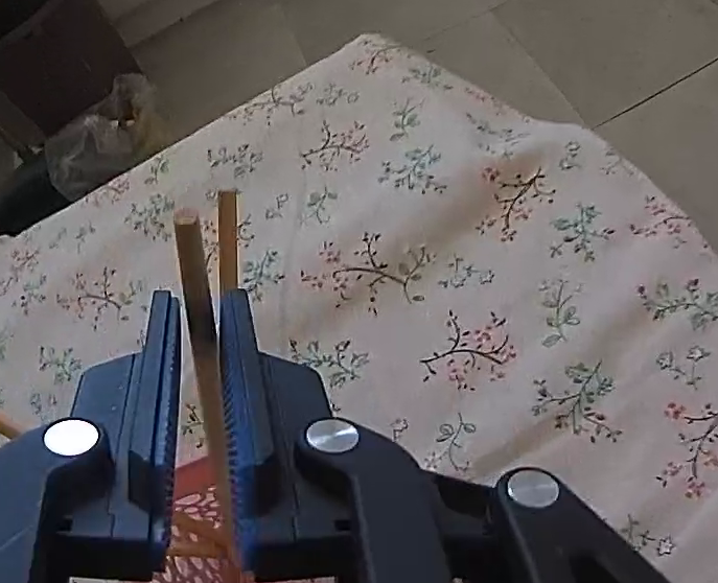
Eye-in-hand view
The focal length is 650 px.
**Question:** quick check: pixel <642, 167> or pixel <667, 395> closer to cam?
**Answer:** Pixel <667, 395>.

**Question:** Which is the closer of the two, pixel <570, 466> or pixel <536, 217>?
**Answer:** Pixel <570, 466>.

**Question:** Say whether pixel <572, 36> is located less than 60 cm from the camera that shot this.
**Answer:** No.

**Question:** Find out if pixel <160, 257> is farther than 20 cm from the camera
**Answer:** Yes.

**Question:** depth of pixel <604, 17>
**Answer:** Approximately 83.4 cm.

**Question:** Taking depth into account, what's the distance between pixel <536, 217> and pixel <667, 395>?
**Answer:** Approximately 14.8 cm.

